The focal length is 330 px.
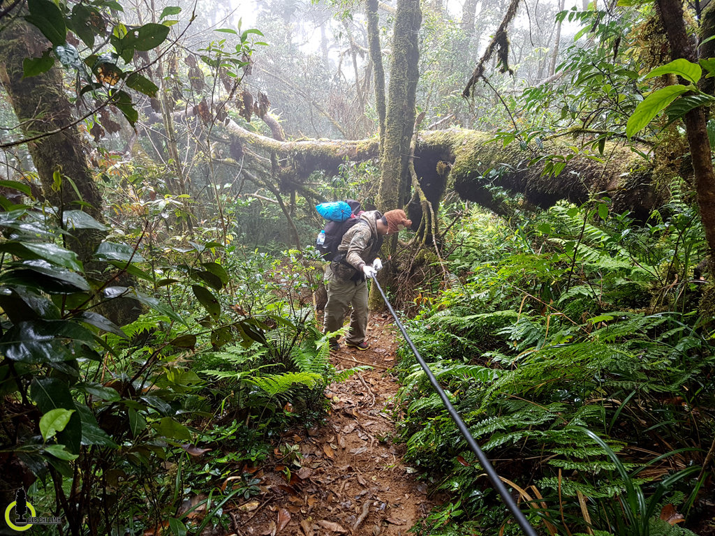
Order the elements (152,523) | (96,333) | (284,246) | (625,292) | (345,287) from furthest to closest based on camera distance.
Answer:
(284,246) > (345,287) > (625,292) > (152,523) > (96,333)

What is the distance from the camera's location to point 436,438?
2.37 meters

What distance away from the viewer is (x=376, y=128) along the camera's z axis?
14266 millimetres

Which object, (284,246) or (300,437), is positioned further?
(284,246)

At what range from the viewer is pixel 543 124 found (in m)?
5.38

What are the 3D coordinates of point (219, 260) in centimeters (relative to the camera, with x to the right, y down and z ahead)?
(-157, -8, 381)

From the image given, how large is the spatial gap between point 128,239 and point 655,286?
18.7 ft

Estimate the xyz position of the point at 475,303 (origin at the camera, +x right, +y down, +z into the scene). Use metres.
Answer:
(1.43, 0.44, 4.07)

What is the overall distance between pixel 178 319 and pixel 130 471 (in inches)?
54.2

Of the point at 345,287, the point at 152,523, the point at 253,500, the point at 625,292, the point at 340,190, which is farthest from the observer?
the point at 340,190

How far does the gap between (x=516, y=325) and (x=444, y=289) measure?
2469mm

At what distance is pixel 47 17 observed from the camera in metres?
1.14

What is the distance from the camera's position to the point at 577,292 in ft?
9.46

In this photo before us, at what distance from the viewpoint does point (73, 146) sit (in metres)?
3.56

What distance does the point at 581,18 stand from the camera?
10.7 ft

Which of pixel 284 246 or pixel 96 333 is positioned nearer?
pixel 96 333

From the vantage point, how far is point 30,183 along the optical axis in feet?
10.5

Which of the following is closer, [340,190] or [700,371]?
[700,371]

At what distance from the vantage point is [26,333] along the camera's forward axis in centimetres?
82

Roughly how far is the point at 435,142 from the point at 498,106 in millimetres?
3592

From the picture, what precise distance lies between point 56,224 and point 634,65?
13.3 ft

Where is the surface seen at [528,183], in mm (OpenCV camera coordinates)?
(2615, -1289, 5129)

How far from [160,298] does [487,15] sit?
21.8 meters
